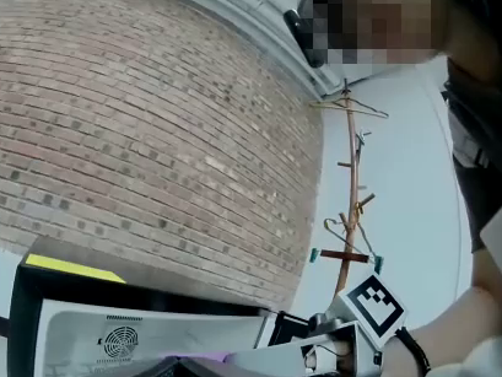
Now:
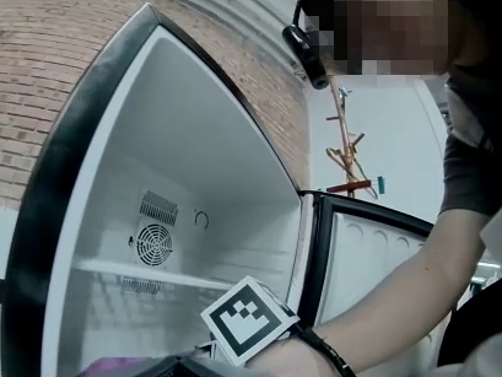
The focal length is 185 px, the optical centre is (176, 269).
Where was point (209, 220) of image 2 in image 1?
hidden
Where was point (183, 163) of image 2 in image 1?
hidden
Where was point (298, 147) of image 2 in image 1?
[308, 178]
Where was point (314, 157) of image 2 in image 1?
[323, 192]
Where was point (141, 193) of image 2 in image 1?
hidden
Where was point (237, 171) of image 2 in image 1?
hidden
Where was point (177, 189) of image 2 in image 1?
hidden
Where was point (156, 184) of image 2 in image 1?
hidden
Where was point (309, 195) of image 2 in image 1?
[271, 315]
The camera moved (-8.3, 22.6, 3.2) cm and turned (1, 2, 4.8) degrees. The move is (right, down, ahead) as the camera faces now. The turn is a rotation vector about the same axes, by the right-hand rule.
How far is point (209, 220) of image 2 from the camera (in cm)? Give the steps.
Same point in image 1: hidden, so can't triangulate
Estimated depth ≈ 46.2 cm
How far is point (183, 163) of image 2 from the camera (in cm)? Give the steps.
Same point in image 1: hidden, so can't triangulate
Estimated depth ≈ 29.9 cm
